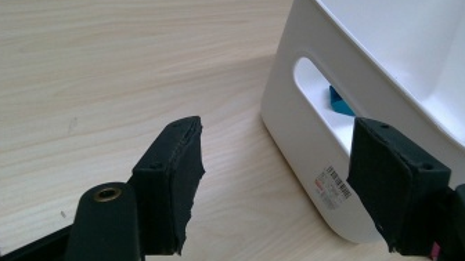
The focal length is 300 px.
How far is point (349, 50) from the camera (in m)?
0.169
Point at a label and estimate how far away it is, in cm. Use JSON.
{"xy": [332, 188], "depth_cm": 22.0}
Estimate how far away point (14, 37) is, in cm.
30.3
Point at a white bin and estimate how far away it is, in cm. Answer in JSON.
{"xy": [386, 17], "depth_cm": 30.9}
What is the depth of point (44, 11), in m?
0.334
